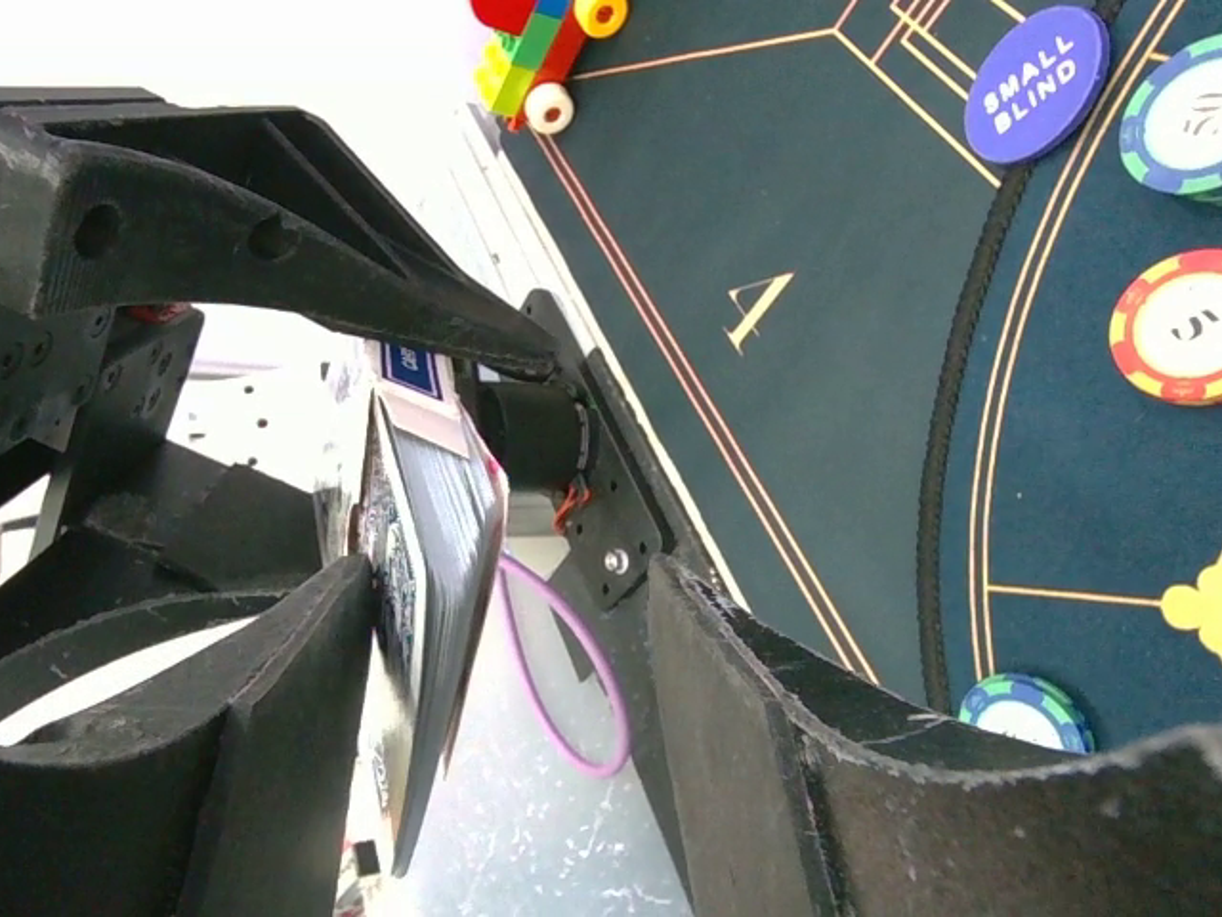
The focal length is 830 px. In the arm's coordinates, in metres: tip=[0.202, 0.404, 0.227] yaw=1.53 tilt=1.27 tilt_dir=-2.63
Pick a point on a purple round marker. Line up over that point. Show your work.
Purple round marker: at (1041, 77)
Where the gripper would land: (1092, 603)
Error right in the image ≈ 0.008 m (measured parallel to the ground, though from here the point appears left of the landing spot)
Error up in the image ≈ 0.164 m
Image right, in the arm's axes = (cos(yaw), sin(yaw)) = (cos(1.53), sin(1.53)) = (0.041, 0.999)
Image up, in the arm's axes = (-sin(yaw), cos(yaw)) = (-0.999, 0.041)
Move = error right × image right + error up × image up = 0.008 × (0.041, 0.999) + 0.164 × (-0.999, 0.041) = (-0.164, 0.015) m
Goal = tip + move = (0.202, 0.404) + (-0.164, 0.015) = (0.038, 0.419) m
Distance to move = √((-0.164)² + 0.015²) = 0.165 m
Lined up before the move (within 0.02 m)? 0.165 ≥ 0.02, so no
